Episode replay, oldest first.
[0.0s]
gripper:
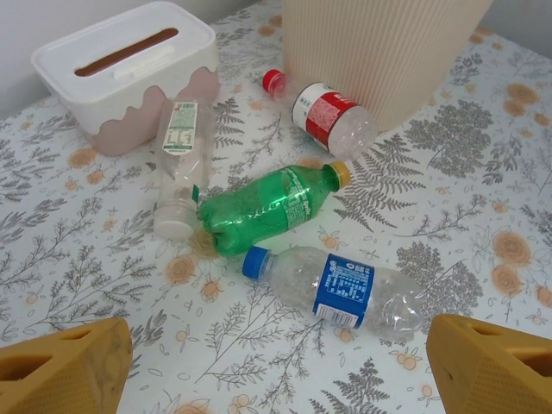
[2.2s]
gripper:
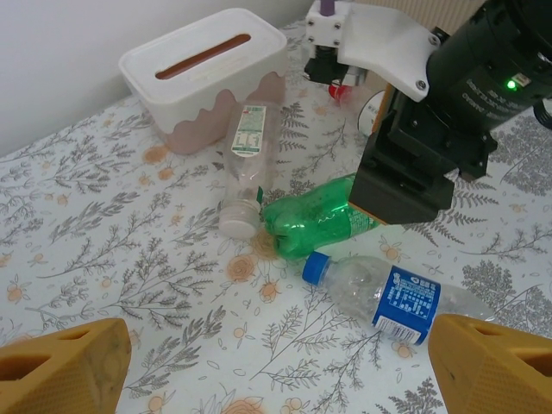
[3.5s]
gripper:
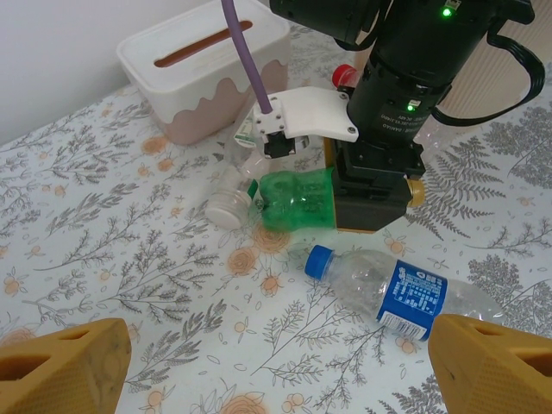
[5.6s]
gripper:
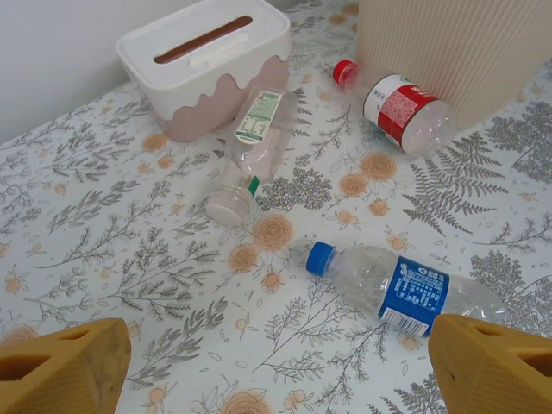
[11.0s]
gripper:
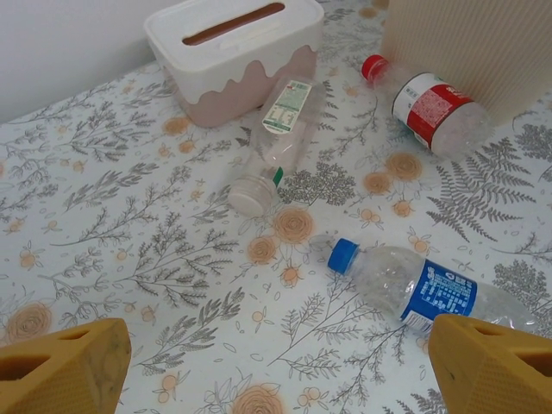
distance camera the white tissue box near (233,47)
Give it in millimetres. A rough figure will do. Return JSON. {"value_mm": 359}
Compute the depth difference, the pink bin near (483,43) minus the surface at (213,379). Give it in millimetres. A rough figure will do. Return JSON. {"value_mm": 52}
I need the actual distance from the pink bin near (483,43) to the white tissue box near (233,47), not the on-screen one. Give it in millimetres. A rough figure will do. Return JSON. {"value_mm": 252}
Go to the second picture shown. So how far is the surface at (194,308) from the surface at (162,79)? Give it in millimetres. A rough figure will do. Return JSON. {"value_mm": 258}
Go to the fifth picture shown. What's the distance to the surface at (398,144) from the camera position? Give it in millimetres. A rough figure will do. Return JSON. {"value_mm": 402}
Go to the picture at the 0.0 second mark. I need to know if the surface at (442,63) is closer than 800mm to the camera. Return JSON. {"value": true}
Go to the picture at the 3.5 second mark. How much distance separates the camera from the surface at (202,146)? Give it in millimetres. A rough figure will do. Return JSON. {"value_mm": 429}
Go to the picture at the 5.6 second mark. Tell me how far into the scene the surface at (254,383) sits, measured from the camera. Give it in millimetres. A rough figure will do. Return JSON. {"value_mm": 286}
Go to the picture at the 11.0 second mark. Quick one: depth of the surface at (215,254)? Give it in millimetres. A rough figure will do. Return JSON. {"value_mm": 337}
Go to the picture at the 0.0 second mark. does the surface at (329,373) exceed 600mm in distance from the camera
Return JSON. {"value": false}
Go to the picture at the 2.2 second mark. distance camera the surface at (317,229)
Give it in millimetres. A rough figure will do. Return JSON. {"value_mm": 320}
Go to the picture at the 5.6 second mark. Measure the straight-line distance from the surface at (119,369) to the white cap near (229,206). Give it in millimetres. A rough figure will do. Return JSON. {"value_mm": 245}
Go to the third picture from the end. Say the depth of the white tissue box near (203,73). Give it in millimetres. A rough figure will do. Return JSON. {"value_mm": 365}
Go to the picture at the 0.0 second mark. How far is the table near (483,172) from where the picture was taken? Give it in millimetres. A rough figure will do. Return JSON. {"value_mm": 422}
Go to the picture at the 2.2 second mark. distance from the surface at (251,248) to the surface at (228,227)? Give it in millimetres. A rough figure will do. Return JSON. {"value_mm": 38}
